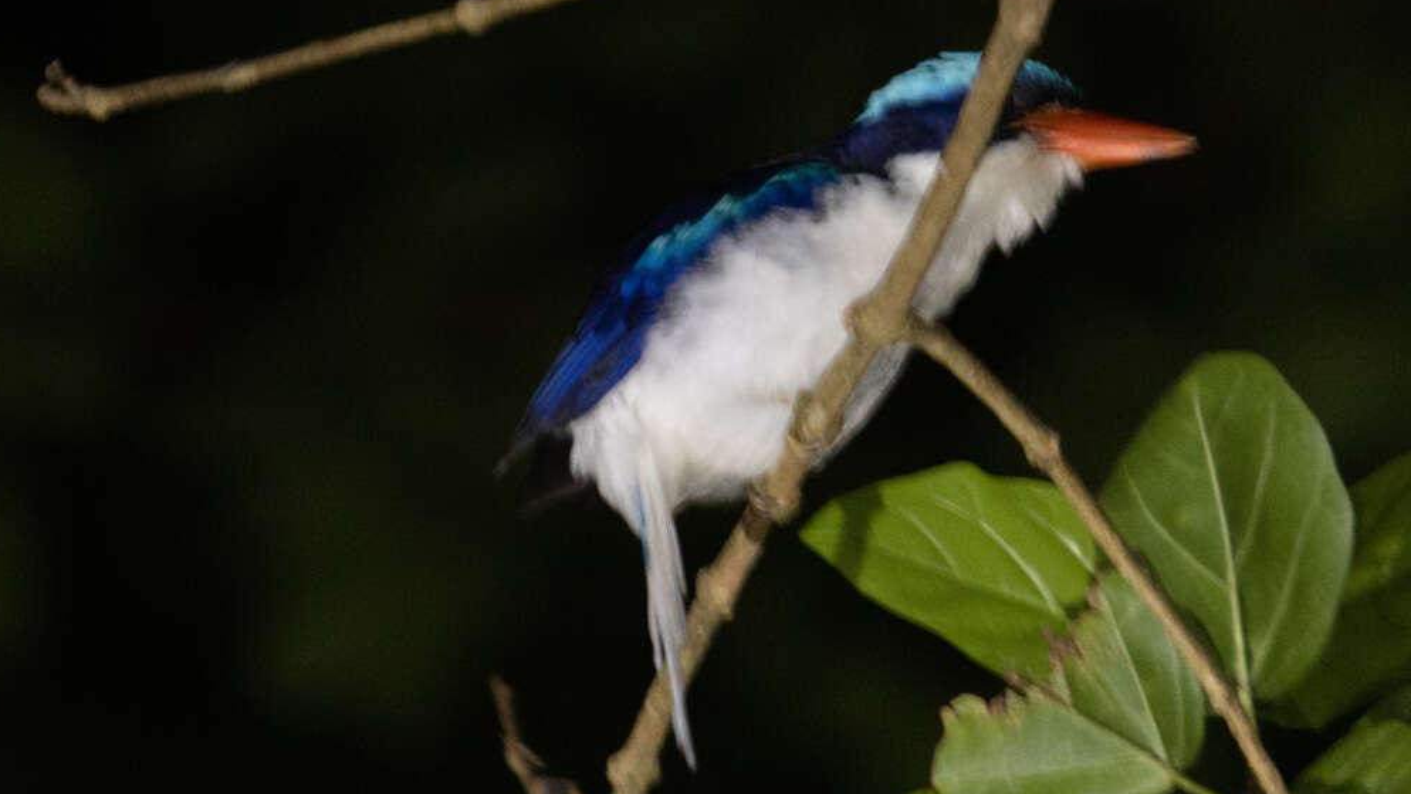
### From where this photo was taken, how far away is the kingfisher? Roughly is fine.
103 cm

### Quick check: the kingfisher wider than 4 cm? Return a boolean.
true

